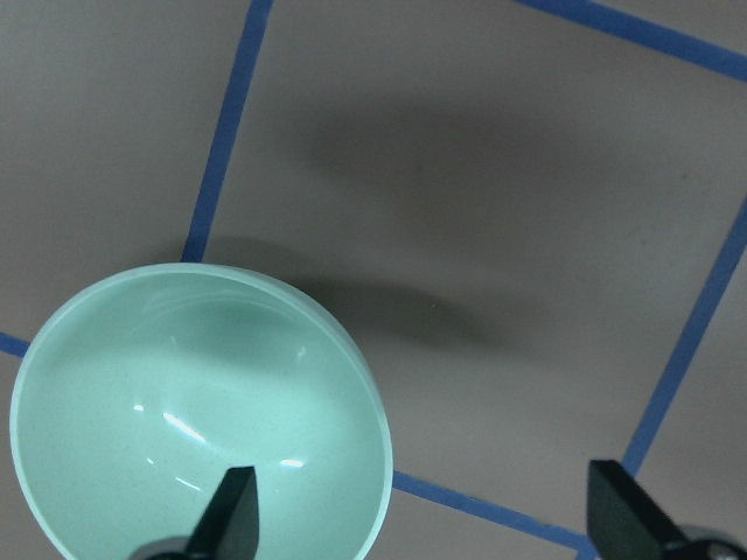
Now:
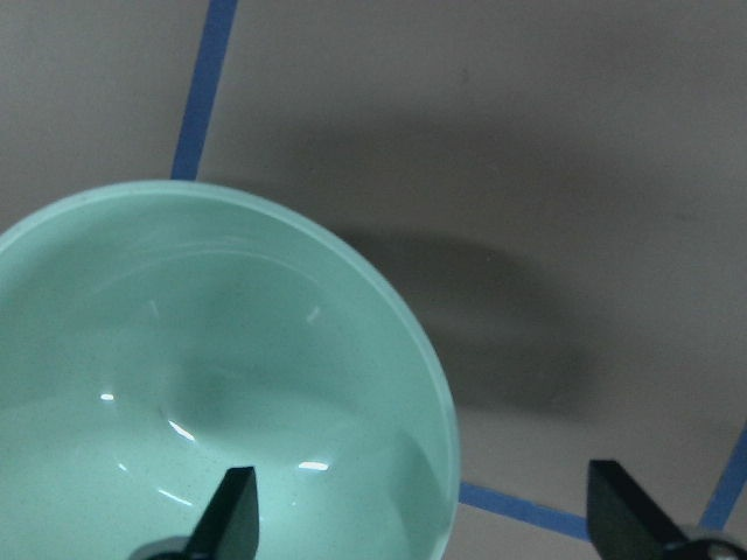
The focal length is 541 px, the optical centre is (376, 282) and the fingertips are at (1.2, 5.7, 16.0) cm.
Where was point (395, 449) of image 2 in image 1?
[350, 454]
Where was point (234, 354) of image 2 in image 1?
[234, 373]
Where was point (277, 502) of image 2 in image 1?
[264, 489]
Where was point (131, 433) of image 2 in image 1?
[155, 434]
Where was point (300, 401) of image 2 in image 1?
[284, 411]
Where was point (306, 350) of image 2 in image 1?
[289, 373]
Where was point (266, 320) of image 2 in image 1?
[260, 349]
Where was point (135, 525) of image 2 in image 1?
[157, 504]
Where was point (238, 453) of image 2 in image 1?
[236, 450]
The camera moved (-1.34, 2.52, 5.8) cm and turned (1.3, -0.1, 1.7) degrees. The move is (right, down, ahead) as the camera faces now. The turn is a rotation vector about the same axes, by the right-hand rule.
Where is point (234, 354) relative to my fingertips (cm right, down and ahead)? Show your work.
Match in image 1: (234, 373)
Lens distortion: small
Corrected for the turn = (234, 373) rotated by (-1.3, 0.1, -1.7) degrees = (237, 390)
Disparity in y = 390 − 354 = 36 px
Pixels from centre = 390 − 282 = 108 px
Depth = (focal length × move down − pixels from centre × move ahead) ÷ disparity = (541 × 2.52 − 108 × 5.8) ÷ 36 = (1363.32 − 626.4) ÷ 36 = 736.92 ÷ 36 = 20.5 cm
Right of the camera = (x − centre x) × depth ÷ focal length = (234 − 376) × 20.5 ÷ 541 = -5.4 cm
Down from the camera = (y − centre y) × depth ÷ focal length = (354 − 282) × 20.5 ÷ 541 = 2.7 cm
From the fingertips = (right, down, depth) − fingertips = (-5.4, 2.7, 20.5) − (1.2, 5.7, 16.0) = (-6.6, -3.0, 4.5) cm
Would closing now pinch that exact spot? no
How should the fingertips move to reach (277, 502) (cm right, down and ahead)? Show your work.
Match in image 1: (264, 489)
Lens distortion: small
Corrected for the turn = (264, 489) rotated by (-1.3, 0.1, -1.7) degrees = (270, 506)
Disparity in x = 270 − 277 = -7 px, too small to triangulate
Estimated depth ≈ 19.9 cm
Right of the camera = (x − centre x) × depth ÷ focal length = (277 − 376) × 19.9 ÷ 541 = -3.6 cm
Down from the camera = (y − centre y) × depth ÷ focal length = (502 − 282) × 19.9 ÷ 541 = 8.1 cm
From the fingertips = (right, down, depth) − fingertips = (-3.6, 8.1, 19.9) − (1.2, 5.7, 16.0) = (-4.8, 2.4, 3.9) cm
Would closing now pinch that exact spot? no
